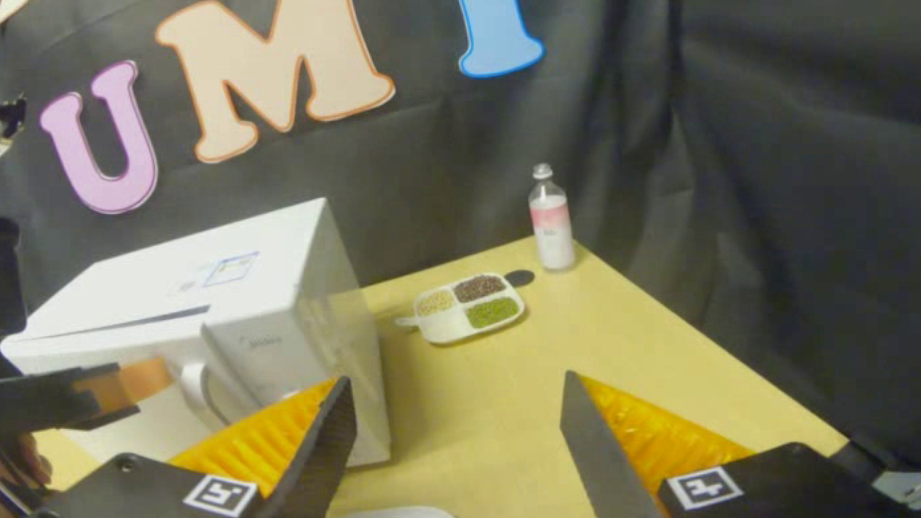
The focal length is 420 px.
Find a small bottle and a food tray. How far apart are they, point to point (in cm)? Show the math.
Small bottle: pixel (550, 205), depth ~ 62.1 cm
Food tray: pixel (467, 307), depth ~ 62.0 cm
Offset across the image ~ 21.3 cm
Depth offset = 62.1 - 62.0 = 0.1 cm
Distance = sqrt(offset across the image**2 + depth offset**2) = sqrt(21.3**2 + 0.1**2) = 21.3 cm
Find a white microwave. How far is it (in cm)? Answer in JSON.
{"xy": [231, 300], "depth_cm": 29.3}
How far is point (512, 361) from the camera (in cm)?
49.4
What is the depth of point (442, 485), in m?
0.331
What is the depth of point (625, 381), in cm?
40.6
